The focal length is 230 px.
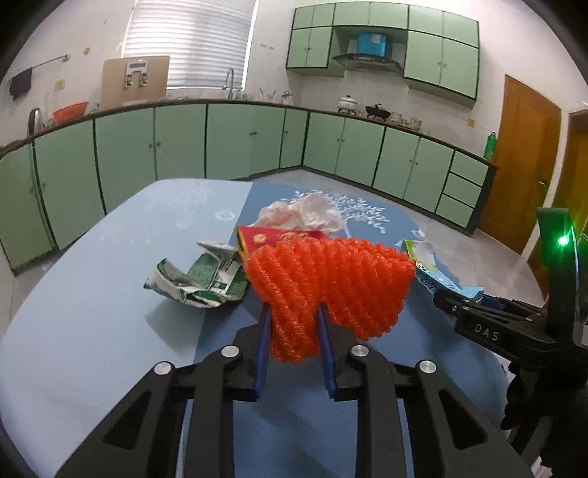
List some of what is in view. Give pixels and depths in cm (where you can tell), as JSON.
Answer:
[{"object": "crumpled tissue", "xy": [305, 215], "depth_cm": 22.0}, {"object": "red paper cup", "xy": [265, 237], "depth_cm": 20.8}, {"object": "orange foam net", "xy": [331, 279]}, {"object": "crushed green carton", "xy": [199, 276]}]

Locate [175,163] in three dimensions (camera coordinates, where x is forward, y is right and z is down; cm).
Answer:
(138.9, -86.6, -63.3)

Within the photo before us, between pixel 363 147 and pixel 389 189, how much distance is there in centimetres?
51.4

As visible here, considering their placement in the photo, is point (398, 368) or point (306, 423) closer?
point (398, 368)

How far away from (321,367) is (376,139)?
7.531 ft

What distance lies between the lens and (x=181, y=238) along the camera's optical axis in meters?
0.28

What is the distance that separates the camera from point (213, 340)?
0.541ft

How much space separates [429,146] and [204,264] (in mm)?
2186

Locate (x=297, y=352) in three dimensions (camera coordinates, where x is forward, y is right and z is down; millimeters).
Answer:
(108, 2, 53)

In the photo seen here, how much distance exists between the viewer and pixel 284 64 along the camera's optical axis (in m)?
2.16

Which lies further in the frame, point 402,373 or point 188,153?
point 188,153

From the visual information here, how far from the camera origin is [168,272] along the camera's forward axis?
161 mm

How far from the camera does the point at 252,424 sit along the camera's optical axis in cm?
11.4

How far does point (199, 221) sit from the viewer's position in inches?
12.62

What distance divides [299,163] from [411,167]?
130.8 centimetres

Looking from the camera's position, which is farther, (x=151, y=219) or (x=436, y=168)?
(x=436, y=168)

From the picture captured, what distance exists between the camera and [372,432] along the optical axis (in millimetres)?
40

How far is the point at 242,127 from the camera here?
1.69 m
